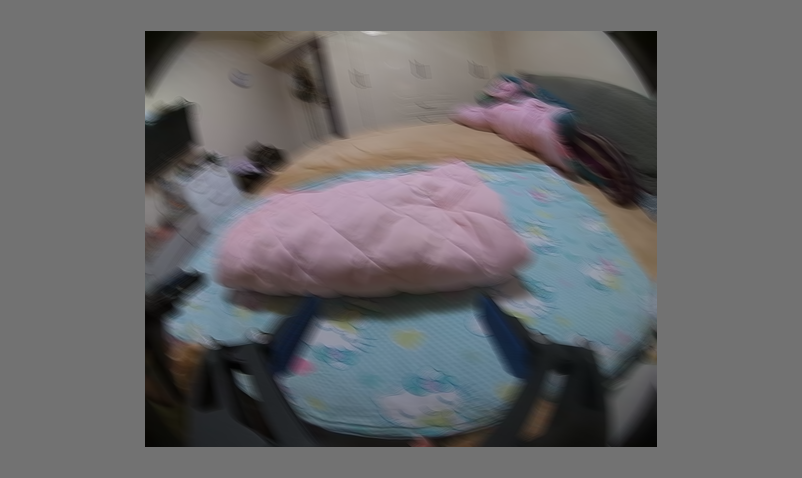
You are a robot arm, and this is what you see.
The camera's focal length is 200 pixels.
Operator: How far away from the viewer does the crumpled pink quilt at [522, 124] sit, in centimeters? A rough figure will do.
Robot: The depth is 67 cm.
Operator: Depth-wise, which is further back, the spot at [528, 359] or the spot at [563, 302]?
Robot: The spot at [563, 302] is further.
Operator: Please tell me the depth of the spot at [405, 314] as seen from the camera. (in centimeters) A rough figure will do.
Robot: 26 cm from the camera.
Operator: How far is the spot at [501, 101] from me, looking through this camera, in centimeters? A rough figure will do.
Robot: Roughly 102 cm from the viewpoint.
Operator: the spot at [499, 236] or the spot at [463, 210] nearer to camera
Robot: That's the spot at [499, 236].
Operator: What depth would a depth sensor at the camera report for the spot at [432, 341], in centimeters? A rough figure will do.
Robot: It's 22 cm away.
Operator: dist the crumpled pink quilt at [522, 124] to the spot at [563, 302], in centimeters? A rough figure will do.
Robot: It's about 87 cm.
